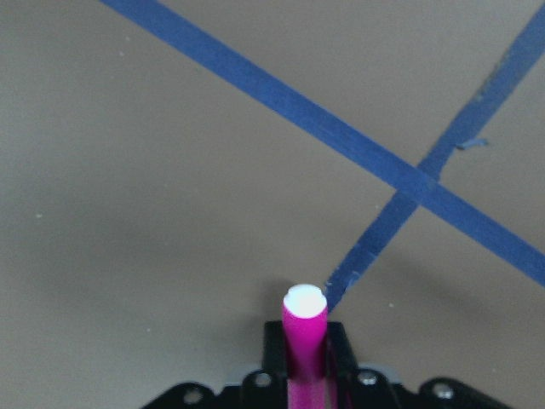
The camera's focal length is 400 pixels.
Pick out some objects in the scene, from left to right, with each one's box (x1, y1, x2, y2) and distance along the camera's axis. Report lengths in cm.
- blue tape: [101, 0, 545, 285]; 14.1 cm
- blue tape: [325, 4, 545, 311]; 12.4 cm

